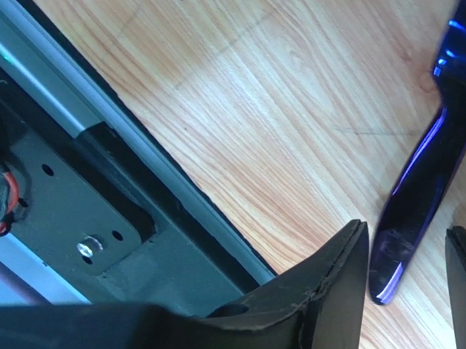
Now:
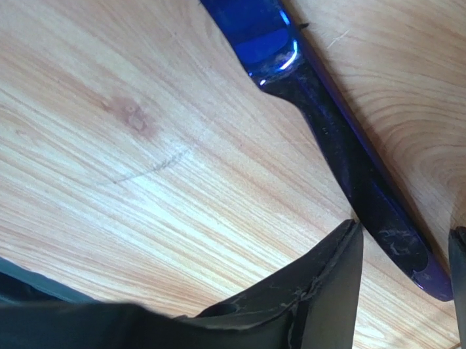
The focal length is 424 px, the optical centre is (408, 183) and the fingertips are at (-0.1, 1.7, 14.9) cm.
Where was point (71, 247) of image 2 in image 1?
[258, 181]
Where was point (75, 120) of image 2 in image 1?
[363, 60]
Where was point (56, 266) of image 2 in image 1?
[229, 193]
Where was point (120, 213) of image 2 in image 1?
[338, 164]
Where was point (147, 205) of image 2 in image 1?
[374, 166]
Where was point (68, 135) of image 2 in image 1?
[342, 72]
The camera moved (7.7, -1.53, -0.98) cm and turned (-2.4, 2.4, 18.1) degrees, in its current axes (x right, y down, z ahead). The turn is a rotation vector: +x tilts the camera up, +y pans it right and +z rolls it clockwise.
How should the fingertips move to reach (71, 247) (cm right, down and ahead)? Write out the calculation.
Match in image 1: (258, 181)
Lens distortion: small
Corrected for the turn = (258, 181) rotated by (2.4, -2.4, -18.1) degrees = (242, 214)
Parallax in x = 242 - 71 = 171 px
Pixels from centre = 242 - 408 = -166 px
Depth = (focal length * move right - pixels from centre * move ahead) / parallax = (424 * 7.7 - (-166) * (-0.98)) / 171 = (3264.8 - 162.68) / 171 = 3102.12 / 171 = 18.1 cm
Right of the camera: about -14.6 cm
Down from the camera: about 2.8 cm
From the fingertips = (right, down, depth) - fingertips = (-14.6, 2.8, 18.1) - (-0.1, 1.7, 14.9) = (-14.5, 1.1, 3.2) cm
Is that point where the fingertips would close? no
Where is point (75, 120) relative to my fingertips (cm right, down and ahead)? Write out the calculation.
Match in image 1: (363, 60)
Lens distortion: small
Corrected for the turn = (363, 60) rotated by (2.4, -2.4, -18.1) degrees = (305, 63)
Parallax in x = 305 - 75 = 230 px
Pixels from centre = 305 - 408 = -103 px
Depth = (focal length * move right - pixels from centre * move ahead) / parallax = (424 * 7.7 - (-103) * (-0.98)) / 230 = (3264.8 - 100.94) / 230 = 3163.86 / 230 = 13.8 cm
Right of the camera: about -11.0 cm
Down from the camera: about -2.1 cm
From the fingertips = (right, down, depth) - fingertips = (-11.0, -2.1, 13.8) - (-0.1, 1.7, 14.9) = (-10.9, -3.8, -1.1) cm
Is that point where the fingertips would close? no
